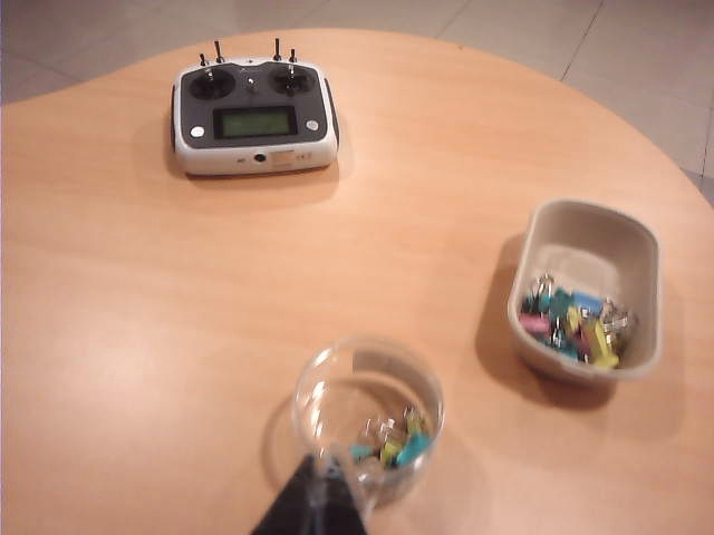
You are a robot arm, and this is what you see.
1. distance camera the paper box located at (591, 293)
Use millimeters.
472 millimeters.
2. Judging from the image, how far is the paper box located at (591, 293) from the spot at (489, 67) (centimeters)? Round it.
approx 41 centimeters
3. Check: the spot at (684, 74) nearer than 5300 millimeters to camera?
yep
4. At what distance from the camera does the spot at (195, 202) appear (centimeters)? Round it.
It's roughly 53 centimeters from the lens.
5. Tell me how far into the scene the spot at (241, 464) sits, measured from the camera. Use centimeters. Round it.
Roughly 36 centimeters from the viewpoint.
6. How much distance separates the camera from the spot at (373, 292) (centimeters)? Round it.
About 46 centimeters from the camera.
